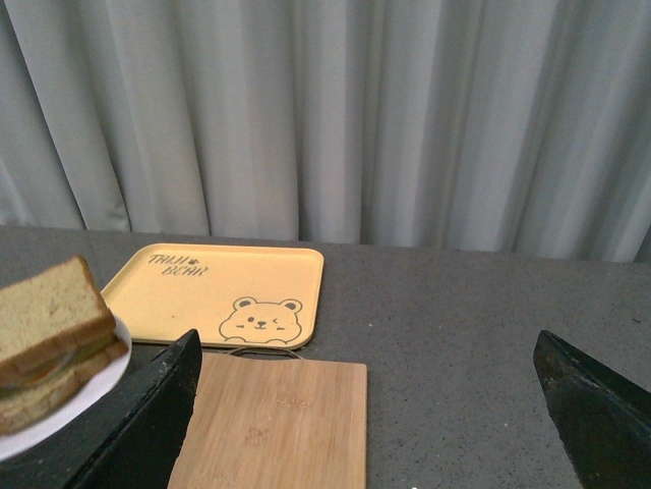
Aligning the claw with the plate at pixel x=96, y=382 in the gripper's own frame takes 22 cm left and 22 cm down.
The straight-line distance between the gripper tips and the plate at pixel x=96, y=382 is 36 cm.
